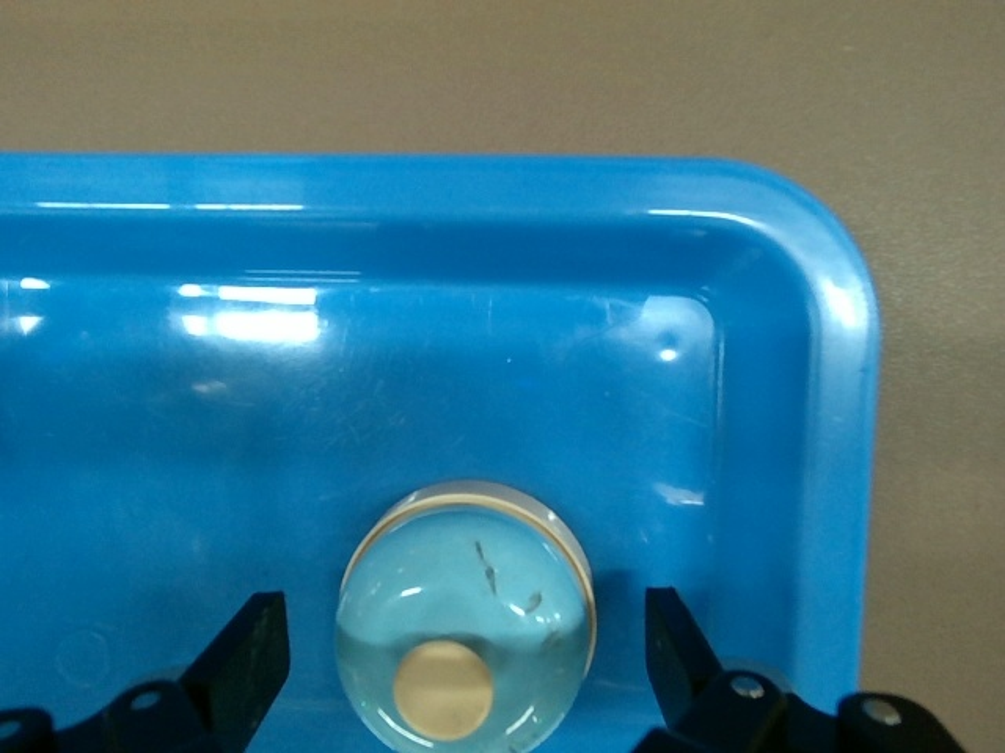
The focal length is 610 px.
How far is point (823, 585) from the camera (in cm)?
12.7
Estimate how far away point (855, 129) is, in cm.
15.1
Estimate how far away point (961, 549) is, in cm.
15.4
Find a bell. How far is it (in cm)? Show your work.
Position in the image: (467, 622)
Edges: (336, 616), (595, 616)
Apparent size = 595 - 336 = 259 px
Physical size: about 5.8 cm
Depth = focal length * physical size / apparent size = 610 * 5.8 / 259 = 13.7 cm
